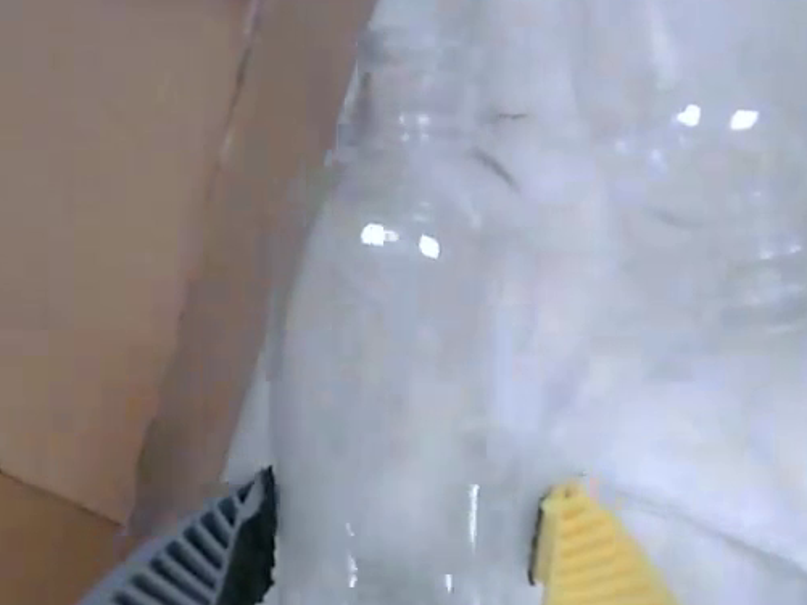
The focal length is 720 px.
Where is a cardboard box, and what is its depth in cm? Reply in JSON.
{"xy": [97, 285], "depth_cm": 16.4}
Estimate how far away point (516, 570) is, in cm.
14.7
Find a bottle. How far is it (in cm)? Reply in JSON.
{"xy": [384, 369], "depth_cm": 14.6}
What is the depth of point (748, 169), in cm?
11.9
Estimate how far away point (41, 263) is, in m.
0.17
